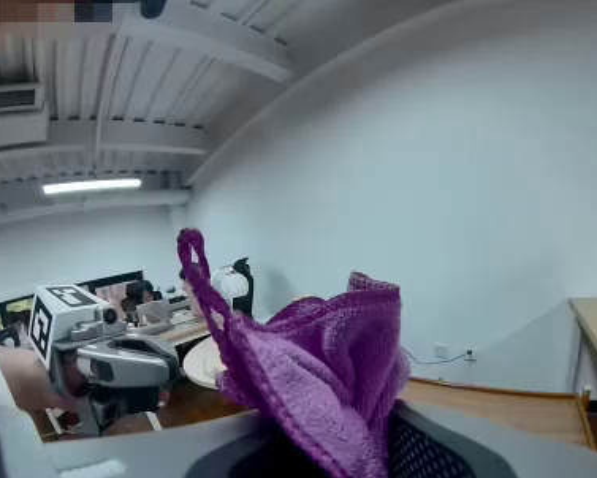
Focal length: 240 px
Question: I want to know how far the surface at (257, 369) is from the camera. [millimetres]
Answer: It's 73 millimetres away.

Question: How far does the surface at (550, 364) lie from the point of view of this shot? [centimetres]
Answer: Close to 69.8 centimetres.

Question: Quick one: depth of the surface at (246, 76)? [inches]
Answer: Looks like 91.4 inches.

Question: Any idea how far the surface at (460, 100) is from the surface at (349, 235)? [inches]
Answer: Roughly 45.9 inches.

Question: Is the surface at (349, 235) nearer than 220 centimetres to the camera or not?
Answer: Yes.

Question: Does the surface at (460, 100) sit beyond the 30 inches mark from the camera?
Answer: Yes.

